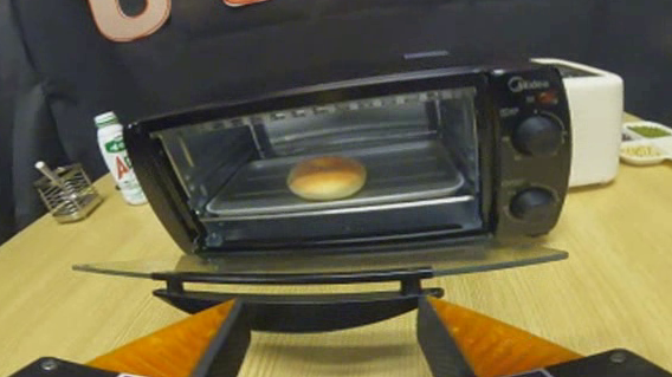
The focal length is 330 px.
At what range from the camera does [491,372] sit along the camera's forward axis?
0.268 ft

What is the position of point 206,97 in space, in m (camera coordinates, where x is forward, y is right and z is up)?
(0.895, -0.376, 0.278)

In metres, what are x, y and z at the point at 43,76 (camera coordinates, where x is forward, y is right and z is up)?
(0.628, -0.870, 0.383)

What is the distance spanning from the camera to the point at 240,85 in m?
0.892

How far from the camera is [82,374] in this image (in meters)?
0.062

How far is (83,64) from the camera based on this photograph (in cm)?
70.1

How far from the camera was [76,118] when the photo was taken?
74.9cm

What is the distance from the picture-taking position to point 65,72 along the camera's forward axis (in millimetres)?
676

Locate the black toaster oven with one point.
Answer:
[354, 157]

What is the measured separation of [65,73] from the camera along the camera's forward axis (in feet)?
2.223

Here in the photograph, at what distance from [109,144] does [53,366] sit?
55.2 cm

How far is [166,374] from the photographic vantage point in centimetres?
8.1

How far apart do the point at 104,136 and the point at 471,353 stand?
2.046ft
